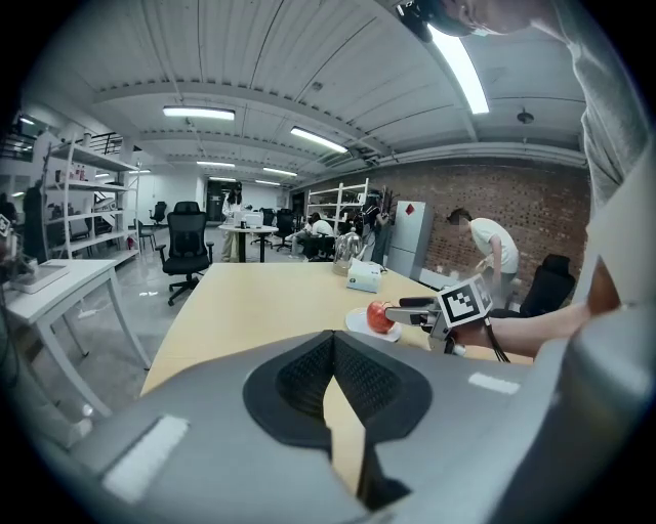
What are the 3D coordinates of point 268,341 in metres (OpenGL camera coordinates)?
(-0.138, -0.177, -0.294)

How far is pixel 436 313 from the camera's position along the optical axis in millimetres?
245

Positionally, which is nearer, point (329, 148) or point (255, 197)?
point (329, 148)

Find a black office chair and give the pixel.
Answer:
(188, 239)

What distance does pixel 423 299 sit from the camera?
0.328 meters

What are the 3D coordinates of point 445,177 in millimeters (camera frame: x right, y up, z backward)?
(2023, 1466, -2213)

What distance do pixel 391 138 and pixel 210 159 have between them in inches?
202.64

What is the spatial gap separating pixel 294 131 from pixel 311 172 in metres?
2.962

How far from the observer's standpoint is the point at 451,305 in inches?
8.51

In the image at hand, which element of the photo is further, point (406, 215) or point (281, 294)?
point (406, 215)

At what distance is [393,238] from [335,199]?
2405 mm

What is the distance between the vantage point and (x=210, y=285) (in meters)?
0.456

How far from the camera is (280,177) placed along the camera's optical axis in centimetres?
485.9

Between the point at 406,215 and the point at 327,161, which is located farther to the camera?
the point at 327,161

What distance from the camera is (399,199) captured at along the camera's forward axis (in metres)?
3.063

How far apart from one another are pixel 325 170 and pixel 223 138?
309.7 centimetres

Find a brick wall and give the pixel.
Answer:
(513,205)

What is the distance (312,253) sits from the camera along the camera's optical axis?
3227 mm

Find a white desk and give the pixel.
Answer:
(64, 281)

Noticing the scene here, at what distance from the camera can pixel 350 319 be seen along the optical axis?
15.47 inches
